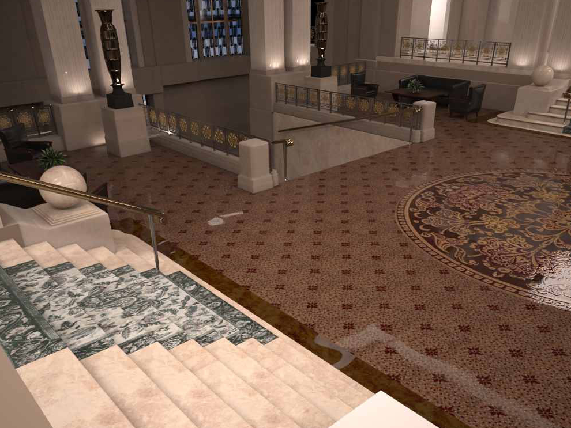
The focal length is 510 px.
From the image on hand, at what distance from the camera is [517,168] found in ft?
32.4

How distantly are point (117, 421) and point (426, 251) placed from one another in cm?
493

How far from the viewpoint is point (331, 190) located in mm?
8900

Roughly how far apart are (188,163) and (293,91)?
5100mm

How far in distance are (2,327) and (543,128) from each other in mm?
12578

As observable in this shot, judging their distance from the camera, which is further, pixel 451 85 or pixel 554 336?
pixel 451 85

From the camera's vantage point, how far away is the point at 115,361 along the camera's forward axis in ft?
11.0

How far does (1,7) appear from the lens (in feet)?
52.9

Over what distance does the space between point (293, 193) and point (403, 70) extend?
9917mm

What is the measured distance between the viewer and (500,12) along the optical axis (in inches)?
788

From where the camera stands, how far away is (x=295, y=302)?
18.2ft

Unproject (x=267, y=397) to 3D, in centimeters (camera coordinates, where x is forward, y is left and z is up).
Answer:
(354, 13, -132)

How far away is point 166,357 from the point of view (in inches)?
142

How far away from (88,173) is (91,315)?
21.3ft

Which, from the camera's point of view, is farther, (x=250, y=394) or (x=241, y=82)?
(x=241, y=82)

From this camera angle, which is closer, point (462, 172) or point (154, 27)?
point (462, 172)

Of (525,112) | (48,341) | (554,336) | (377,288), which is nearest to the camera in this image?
(48,341)

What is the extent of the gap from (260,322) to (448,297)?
83.7 inches

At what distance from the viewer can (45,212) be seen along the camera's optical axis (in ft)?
19.1

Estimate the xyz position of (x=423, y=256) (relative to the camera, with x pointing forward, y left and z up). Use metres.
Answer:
(6.55, -1.78, -0.54)

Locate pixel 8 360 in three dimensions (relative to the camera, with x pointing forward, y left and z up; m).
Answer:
(3.17, 1.78, -0.94)

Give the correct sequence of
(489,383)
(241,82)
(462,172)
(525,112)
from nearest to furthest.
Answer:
1. (489,383)
2. (462,172)
3. (525,112)
4. (241,82)

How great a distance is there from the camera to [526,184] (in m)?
9.06
